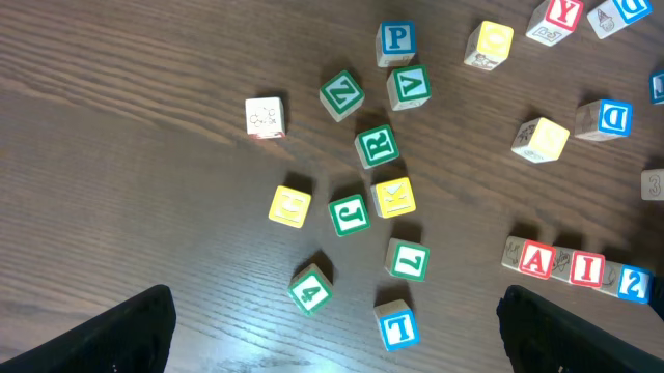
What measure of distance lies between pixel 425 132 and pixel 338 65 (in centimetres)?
10.6

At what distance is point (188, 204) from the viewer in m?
0.32

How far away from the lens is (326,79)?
1.064ft

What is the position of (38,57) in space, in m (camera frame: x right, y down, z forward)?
(-0.279, -0.123, 0.316)

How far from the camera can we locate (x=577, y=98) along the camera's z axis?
13.08 inches

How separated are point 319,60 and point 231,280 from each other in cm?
22.5

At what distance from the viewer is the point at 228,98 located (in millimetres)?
320

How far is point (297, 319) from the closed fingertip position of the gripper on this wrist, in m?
0.24

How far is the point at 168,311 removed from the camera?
96mm

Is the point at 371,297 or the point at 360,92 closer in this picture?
the point at 360,92

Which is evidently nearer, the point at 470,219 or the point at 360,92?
the point at 360,92

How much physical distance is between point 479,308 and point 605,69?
269 millimetres

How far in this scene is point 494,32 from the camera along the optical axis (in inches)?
11.78

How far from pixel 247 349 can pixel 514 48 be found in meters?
0.39

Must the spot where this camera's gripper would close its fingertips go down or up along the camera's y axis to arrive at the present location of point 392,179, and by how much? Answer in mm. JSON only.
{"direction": "up", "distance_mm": 40}

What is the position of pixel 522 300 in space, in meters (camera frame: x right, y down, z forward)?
(0.047, 0.029, 0.084)

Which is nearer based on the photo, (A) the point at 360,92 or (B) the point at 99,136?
(A) the point at 360,92

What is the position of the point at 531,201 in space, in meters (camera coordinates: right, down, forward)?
(0.193, 0.014, 0.327)

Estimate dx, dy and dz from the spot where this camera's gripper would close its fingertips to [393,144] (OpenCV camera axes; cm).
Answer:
(5.3, -7.1, 19.8)

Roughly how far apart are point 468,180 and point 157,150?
0.30 meters

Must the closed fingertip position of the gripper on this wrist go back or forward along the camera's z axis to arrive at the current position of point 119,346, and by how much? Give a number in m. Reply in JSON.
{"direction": "back", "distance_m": 0.019}

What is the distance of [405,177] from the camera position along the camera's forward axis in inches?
11.51

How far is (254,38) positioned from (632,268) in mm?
404

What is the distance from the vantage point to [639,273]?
295 mm

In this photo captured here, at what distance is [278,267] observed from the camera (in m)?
0.32
